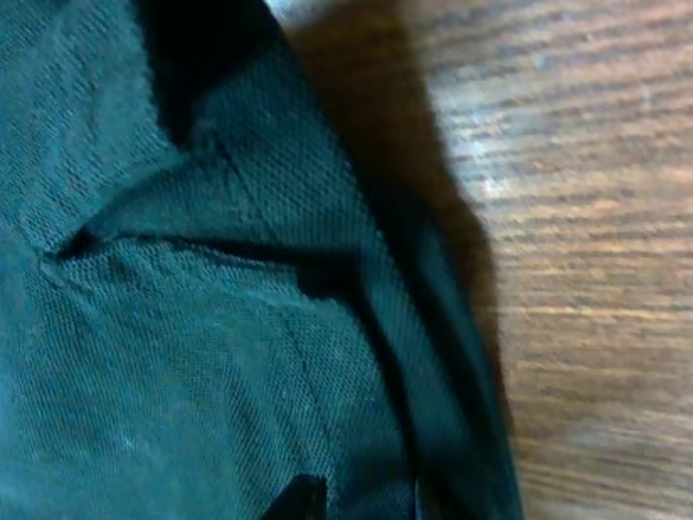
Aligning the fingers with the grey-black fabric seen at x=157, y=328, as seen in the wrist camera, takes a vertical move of 20 mm up.
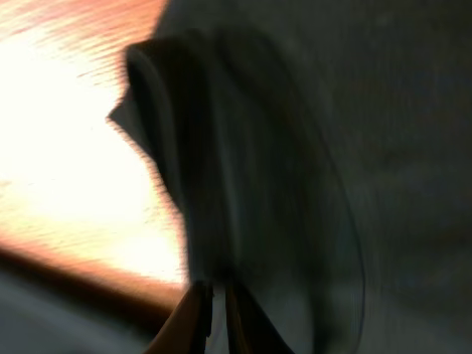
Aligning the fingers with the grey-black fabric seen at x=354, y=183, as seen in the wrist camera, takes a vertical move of 16 mm up.
